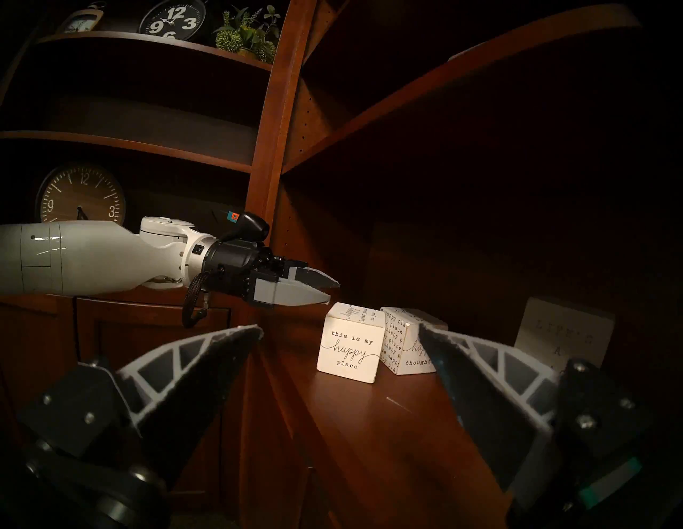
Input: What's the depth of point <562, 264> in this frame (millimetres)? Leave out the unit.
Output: 306
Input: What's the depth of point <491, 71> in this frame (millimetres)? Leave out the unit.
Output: 136
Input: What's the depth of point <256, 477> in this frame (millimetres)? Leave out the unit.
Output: 438
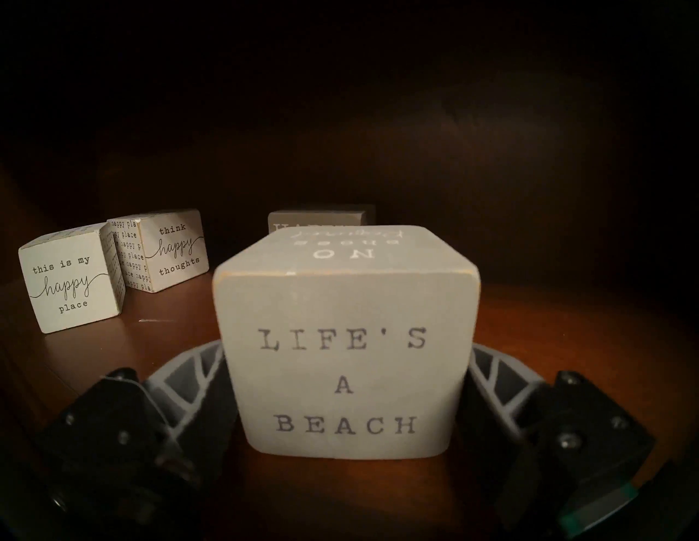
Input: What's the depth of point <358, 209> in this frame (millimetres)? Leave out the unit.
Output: 217
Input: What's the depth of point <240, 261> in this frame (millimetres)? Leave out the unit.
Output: 78
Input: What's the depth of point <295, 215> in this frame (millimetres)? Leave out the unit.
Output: 198
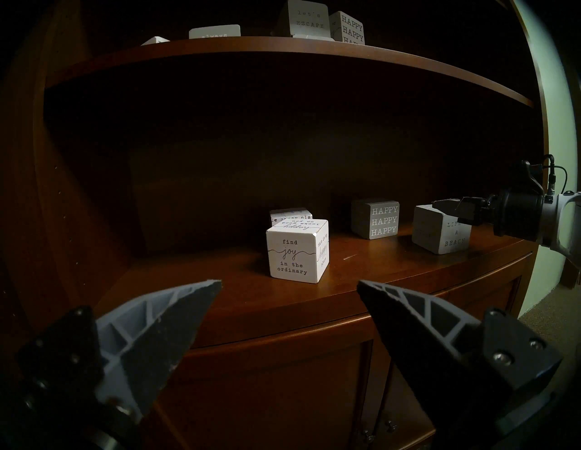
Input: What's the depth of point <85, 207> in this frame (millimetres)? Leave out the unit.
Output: 283
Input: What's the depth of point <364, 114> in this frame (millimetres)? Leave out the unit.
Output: 538
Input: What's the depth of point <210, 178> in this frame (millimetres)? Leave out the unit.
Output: 492
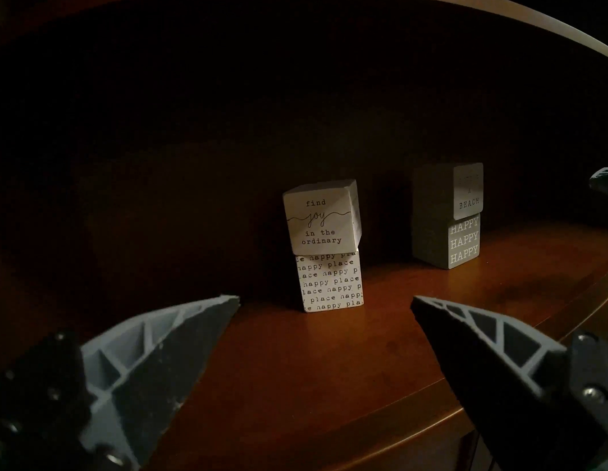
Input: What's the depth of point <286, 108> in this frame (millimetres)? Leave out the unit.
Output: 418
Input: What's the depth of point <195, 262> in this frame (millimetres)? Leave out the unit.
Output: 434
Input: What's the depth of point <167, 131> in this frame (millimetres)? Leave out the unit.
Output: 383
